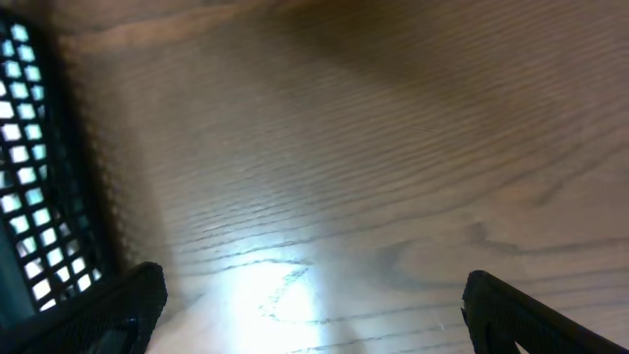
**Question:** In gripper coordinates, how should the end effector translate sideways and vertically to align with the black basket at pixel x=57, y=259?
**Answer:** 0.148 metres left; 0.049 metres down

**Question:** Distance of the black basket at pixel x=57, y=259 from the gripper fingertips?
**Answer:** 0.173 metres

